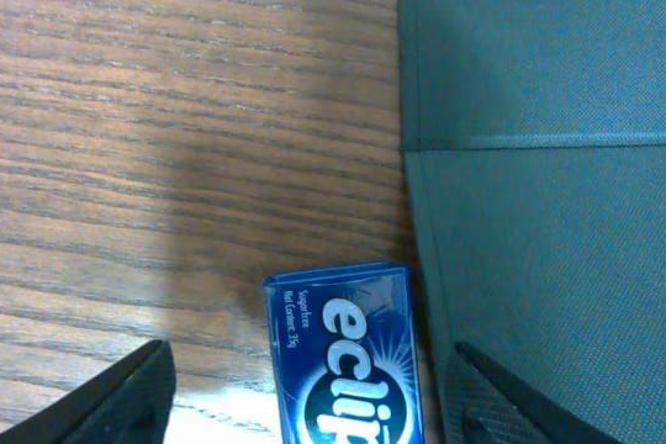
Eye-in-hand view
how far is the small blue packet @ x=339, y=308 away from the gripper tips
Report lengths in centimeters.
1.7
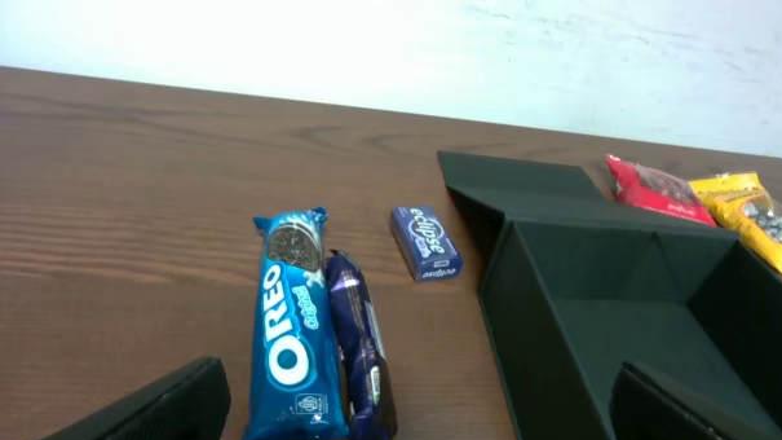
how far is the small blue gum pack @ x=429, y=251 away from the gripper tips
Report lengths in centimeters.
24.6
